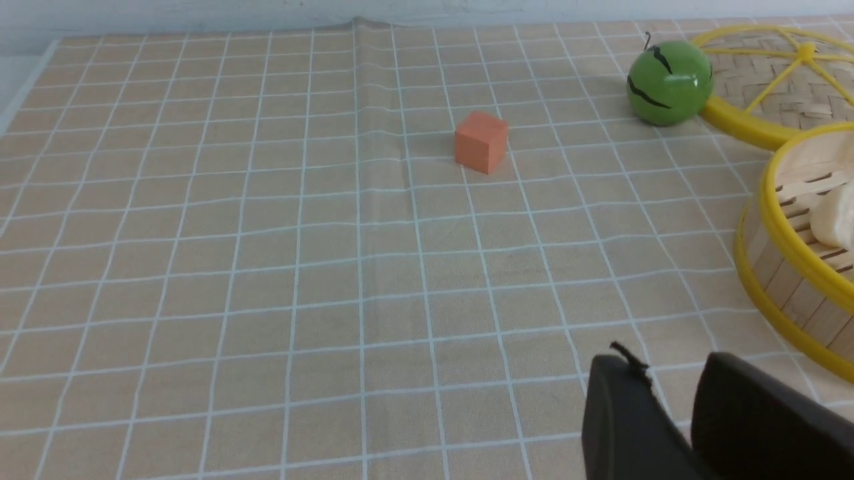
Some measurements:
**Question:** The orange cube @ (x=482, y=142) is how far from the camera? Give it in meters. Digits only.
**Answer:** 0.506

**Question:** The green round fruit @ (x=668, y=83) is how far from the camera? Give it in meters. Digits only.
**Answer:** 0.536

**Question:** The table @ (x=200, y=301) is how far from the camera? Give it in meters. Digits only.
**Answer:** 0.439

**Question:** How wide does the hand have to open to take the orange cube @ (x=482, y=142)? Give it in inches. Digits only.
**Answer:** 1.9

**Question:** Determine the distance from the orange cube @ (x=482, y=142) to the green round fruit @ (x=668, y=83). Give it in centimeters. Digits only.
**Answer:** 17.9

